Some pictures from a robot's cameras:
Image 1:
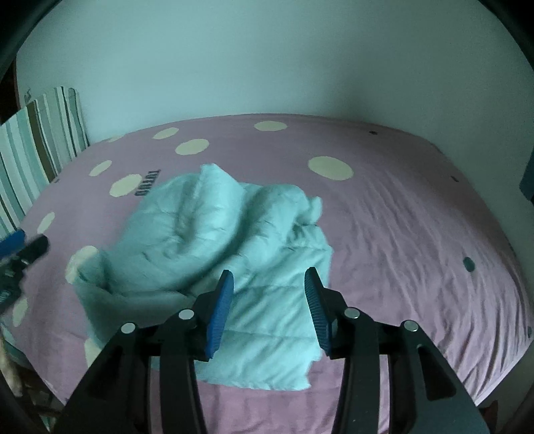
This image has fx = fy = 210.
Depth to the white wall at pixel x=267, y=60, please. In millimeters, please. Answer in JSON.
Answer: {"value_mm": 587}
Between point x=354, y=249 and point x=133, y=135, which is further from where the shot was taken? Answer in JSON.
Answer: {"value": "point x=133, y=135"}
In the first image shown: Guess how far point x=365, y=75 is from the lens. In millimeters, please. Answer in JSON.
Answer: {"value_mm": 594}
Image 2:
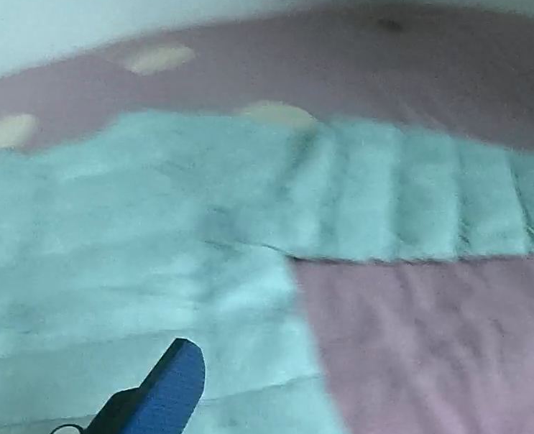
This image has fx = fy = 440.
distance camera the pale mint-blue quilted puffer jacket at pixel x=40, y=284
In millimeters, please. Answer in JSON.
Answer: {"value_mm": 318}
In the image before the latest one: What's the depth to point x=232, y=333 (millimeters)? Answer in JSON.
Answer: {"value_mm": 179}
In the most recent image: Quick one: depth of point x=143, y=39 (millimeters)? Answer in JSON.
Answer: {"value_mm": 747}
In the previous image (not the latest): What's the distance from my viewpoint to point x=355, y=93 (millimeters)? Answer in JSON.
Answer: {"value_mm": 657}
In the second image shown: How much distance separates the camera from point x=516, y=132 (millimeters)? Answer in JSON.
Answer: {"value_mm": 421}
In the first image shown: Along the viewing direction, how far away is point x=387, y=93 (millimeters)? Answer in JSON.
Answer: {"value_mm": 629}
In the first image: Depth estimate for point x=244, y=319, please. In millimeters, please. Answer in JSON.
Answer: {"value_mm": 186}
